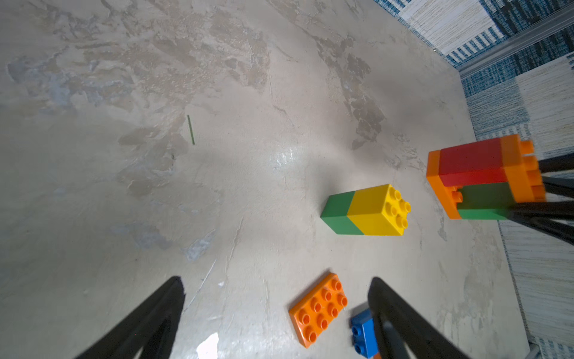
left or right for the yellow brick at (379, 210) right
Is the green brick at (335, 210) at a distance of less than 0.2 m from the tips of the gripper fingers? Return a boolean. true
What is the remaining forward travel for the fingers to reach the yellow brick at (379, 210)? approximately 0.079 m
